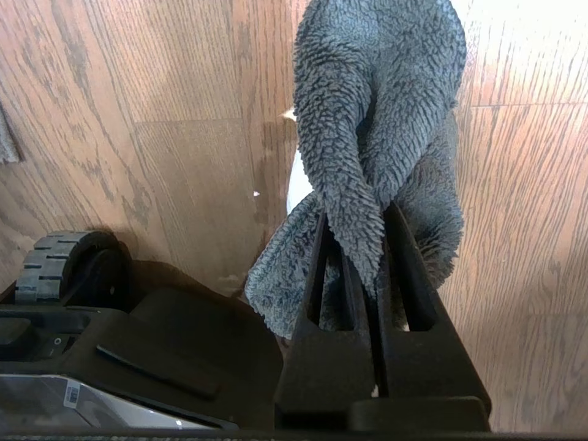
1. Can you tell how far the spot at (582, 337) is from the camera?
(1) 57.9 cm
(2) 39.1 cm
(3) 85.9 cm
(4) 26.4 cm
(1)
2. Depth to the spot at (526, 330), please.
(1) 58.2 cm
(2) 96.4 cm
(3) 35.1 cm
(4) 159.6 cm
(1)
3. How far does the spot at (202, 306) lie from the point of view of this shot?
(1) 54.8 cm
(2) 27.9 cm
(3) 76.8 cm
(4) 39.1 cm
(1)
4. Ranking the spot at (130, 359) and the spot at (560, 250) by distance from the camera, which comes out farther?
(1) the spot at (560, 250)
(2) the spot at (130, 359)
(1)
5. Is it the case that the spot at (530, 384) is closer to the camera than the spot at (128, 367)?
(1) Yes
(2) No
(2)
